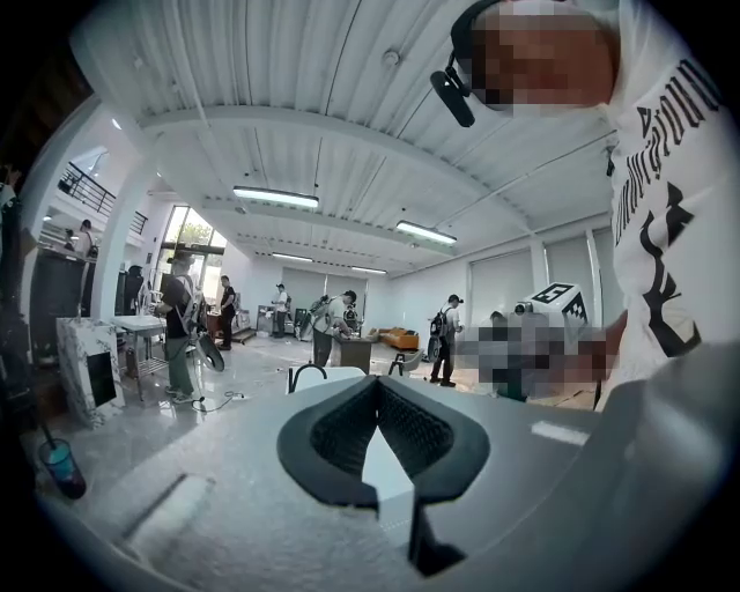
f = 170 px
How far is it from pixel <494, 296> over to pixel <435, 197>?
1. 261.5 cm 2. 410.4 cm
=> 1.
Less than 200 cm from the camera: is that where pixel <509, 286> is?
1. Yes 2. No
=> 2.
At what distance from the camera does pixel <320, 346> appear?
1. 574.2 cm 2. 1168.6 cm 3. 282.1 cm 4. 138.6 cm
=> 3.
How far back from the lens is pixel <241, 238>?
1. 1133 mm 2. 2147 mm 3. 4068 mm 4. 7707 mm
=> 3.
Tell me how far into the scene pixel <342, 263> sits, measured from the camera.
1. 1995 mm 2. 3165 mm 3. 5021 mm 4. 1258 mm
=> 3.
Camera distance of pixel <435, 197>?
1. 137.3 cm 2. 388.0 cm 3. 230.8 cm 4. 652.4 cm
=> 3.
